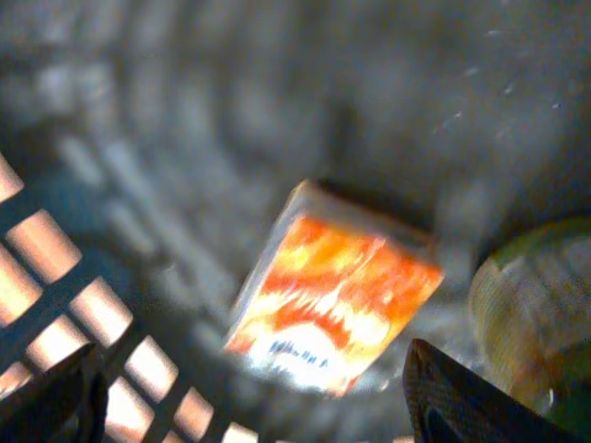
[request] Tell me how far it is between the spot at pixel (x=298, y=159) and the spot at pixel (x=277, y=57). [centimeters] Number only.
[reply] 3.4
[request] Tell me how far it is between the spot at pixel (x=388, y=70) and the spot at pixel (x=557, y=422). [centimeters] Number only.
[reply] 10.1
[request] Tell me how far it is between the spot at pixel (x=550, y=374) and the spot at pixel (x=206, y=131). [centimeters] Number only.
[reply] 12.3
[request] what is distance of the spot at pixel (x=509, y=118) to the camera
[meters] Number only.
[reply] 0.126
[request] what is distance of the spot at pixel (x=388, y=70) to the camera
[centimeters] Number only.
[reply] 12.4
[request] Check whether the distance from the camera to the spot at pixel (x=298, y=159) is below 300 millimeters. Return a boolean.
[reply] True
